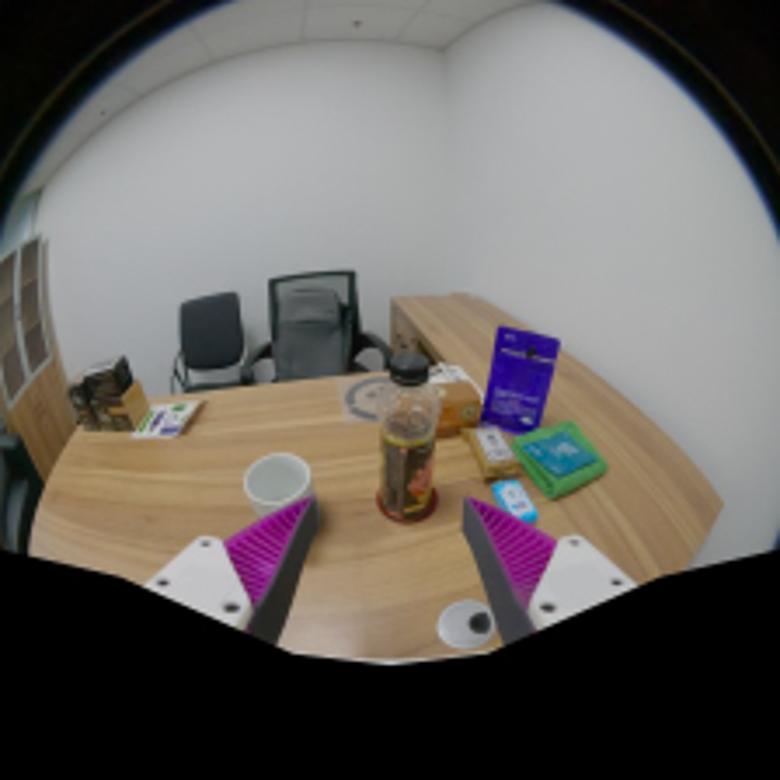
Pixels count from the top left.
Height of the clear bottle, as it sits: 9.1 inches
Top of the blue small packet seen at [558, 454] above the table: 1.4 inches
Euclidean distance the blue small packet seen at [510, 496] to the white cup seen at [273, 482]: 13.4 inches
